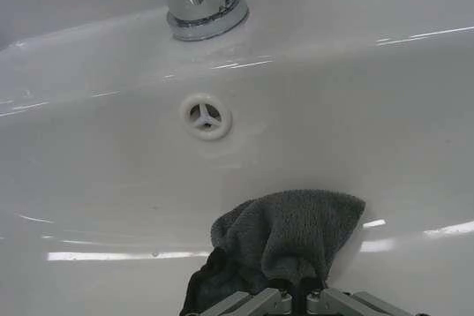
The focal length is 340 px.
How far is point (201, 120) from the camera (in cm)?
20.3
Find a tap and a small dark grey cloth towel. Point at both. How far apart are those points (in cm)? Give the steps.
Tap: pixel (200, 15), depth ≈ 20.1 cm
Small dark grey cloth towel: pixel (287, 234), depth ≈ 18.0 cm
Difference in the image plane ≈ 13.6 cm
Depth difference = 20.1 − 18.0 = 2.1 cm
Straight-line distance = √(difference in the image plane² + depth difference²) = √(13.6² + 2.1²) = 13.8 cm
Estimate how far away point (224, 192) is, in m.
0.237
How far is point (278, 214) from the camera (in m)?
0.189
